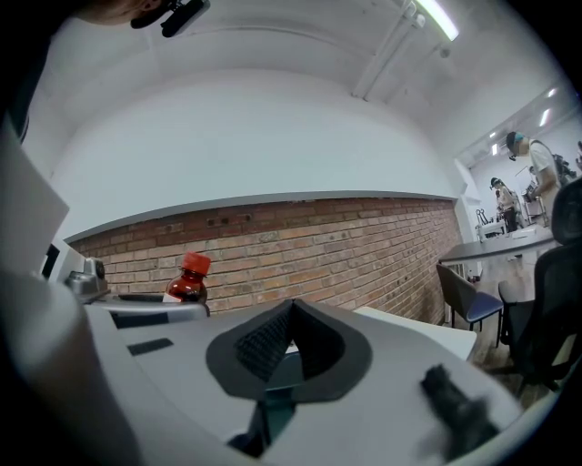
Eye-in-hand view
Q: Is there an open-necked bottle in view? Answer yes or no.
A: no
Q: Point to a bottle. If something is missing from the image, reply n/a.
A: (x=186, y=280)
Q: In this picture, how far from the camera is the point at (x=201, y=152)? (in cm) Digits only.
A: 58.4
